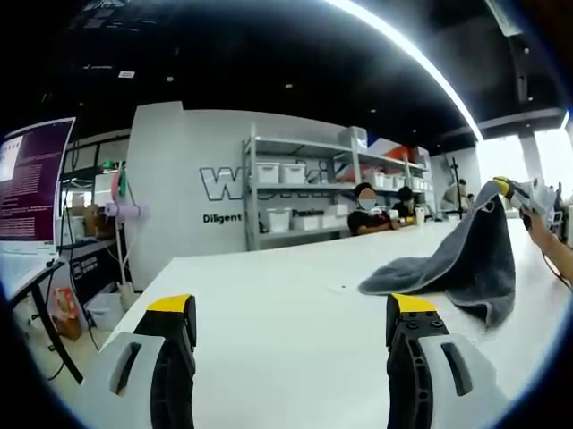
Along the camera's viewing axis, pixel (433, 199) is 404 centimeters out.
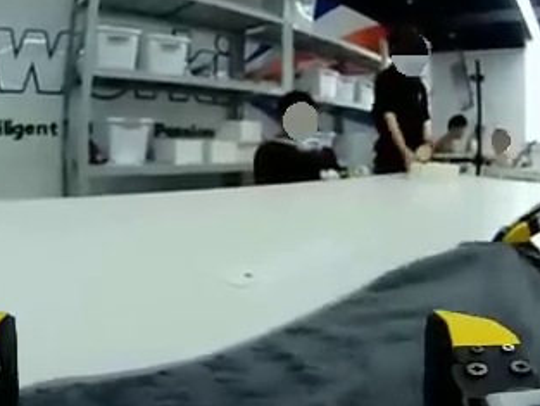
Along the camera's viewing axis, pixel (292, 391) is 23 centimeters out.
